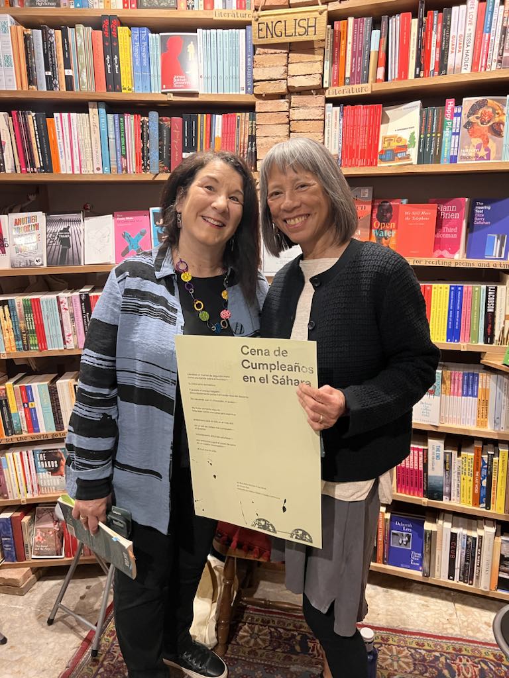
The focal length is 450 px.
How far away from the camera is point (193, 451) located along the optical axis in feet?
3.89

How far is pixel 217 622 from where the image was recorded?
1.83 m

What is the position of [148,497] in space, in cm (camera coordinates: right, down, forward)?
(-30, 45, 127)

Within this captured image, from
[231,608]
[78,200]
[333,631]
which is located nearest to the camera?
[333,631]

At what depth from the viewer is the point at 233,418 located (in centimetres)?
111

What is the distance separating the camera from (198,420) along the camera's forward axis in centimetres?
115

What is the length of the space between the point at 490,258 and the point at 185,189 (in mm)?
1340

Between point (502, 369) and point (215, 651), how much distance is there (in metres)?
1.63

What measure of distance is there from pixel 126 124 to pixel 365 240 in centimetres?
118

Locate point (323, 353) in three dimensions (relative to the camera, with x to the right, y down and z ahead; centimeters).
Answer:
(17, 3, 108)

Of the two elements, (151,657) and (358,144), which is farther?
(358,144)

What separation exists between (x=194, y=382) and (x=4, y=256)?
1.42 meters

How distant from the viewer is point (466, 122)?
1834 millimetres

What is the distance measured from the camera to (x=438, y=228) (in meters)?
1.98

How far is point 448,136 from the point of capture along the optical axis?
1.87m

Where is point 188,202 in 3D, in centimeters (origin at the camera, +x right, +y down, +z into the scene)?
(-18, -37, 124)

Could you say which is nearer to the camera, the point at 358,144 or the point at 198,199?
the point at 198,199

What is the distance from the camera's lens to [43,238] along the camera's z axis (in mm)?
2033

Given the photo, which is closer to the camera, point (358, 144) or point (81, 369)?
point (81, 369)

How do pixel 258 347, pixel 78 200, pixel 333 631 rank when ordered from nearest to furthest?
pixel 258 347 < pixel 333 631 < pixel 78 200

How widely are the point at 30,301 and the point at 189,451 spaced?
1.31 meters

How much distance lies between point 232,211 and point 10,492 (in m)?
1.86

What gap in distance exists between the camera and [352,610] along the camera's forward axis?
1146 mm
